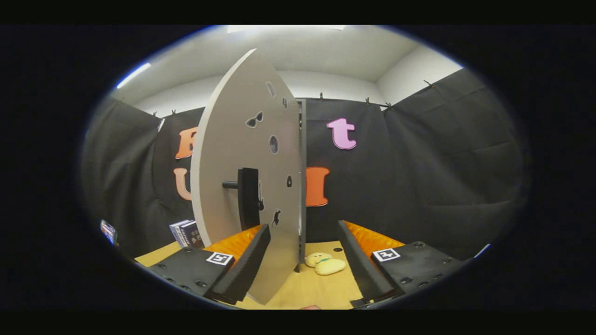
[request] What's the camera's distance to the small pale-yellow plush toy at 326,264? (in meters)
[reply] 0.637
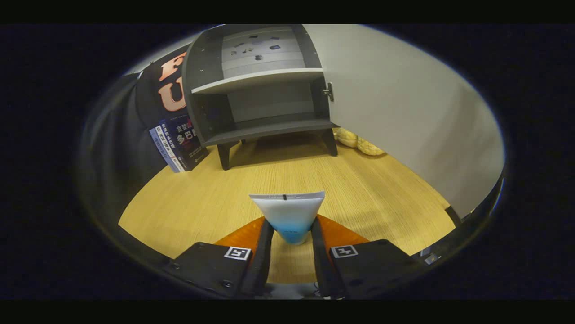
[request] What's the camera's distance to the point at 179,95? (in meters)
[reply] 0.594
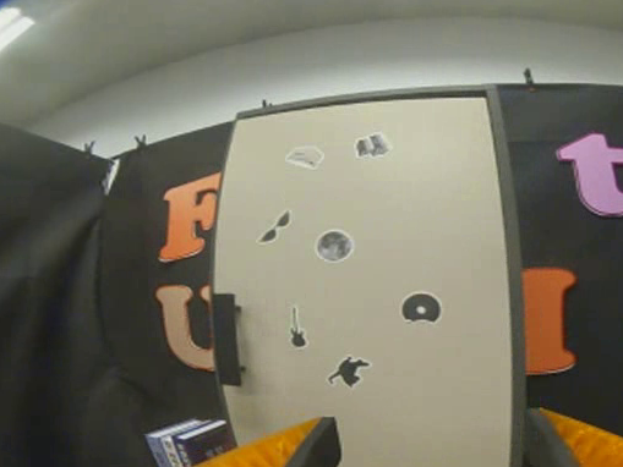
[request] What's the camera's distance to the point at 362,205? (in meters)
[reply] 0.510
